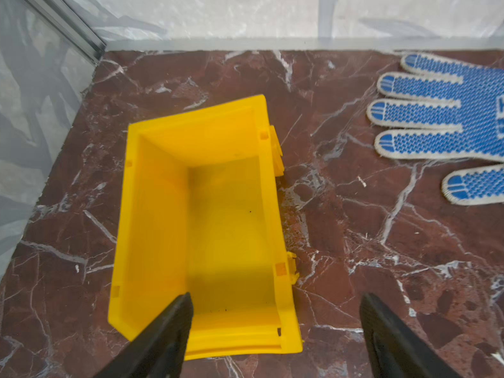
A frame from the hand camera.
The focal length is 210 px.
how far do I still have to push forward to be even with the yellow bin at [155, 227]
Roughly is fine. 9 centimeters
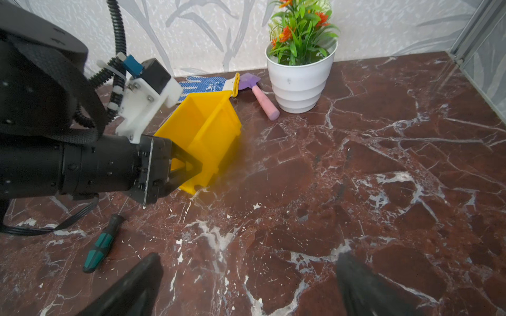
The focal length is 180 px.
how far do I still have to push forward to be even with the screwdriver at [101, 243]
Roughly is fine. 14 centimeters
